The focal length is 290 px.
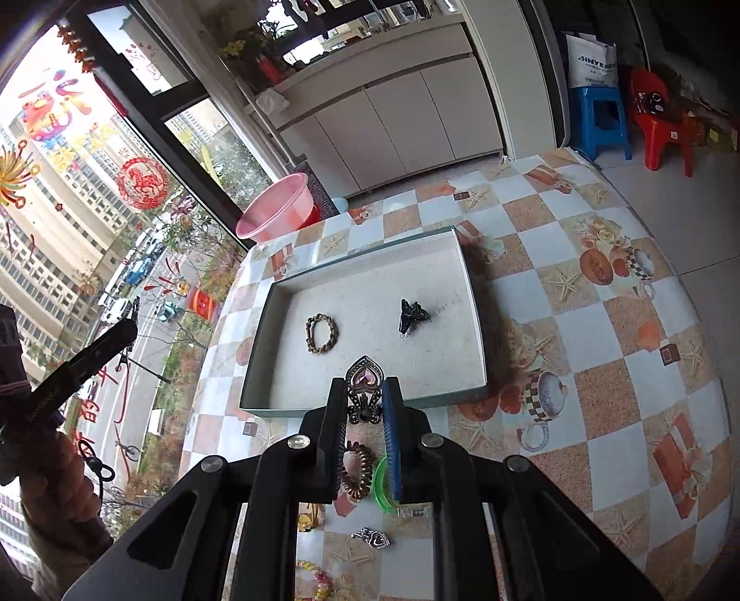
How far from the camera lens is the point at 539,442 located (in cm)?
19.2

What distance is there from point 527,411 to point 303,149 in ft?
5.125

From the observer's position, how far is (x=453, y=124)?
3.783 feet

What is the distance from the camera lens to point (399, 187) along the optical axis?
1496mm

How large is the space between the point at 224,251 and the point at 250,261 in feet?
2.440

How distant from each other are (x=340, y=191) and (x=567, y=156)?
1398 mm

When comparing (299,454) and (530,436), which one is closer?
(299,454)

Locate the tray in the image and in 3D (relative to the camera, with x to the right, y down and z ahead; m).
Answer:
[477, 324], at (0.107, 0.008, 0.252)

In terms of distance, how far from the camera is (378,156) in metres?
1.366

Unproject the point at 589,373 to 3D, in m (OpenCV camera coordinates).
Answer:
(0.210, 0.053, 0.197)

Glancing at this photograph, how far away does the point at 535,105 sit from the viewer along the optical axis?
0.861m

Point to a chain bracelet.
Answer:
[322,333]

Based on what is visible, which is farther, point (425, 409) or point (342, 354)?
point (342, 354)

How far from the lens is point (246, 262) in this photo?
0.586 meters

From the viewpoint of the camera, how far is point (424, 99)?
3.468 feet

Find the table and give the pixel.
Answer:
(601,384)

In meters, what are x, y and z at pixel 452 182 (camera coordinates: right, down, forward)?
(0.157, -0.233, 0.440)

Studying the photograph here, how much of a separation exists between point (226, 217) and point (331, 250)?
0.948 meters

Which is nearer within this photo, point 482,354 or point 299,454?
point 299,454

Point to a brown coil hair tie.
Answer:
[357, 472]

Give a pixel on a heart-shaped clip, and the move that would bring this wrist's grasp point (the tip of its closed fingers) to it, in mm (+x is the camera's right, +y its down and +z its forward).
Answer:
[364,384], offset (0, -6, -4)

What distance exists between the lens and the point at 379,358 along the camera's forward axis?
0.313 m

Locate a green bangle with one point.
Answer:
(382,486)
